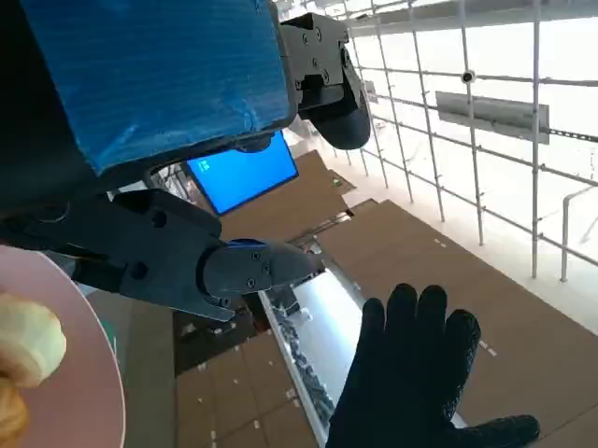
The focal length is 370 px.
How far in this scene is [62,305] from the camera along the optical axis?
32.5cm

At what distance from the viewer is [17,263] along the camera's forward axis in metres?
0.290

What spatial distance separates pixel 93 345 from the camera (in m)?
0.334

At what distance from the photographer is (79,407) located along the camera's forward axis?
313mm

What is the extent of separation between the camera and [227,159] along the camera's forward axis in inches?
58.54

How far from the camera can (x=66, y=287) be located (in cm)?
32.3

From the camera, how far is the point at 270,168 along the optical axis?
155.1 centimetres

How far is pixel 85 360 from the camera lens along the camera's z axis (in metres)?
0.329
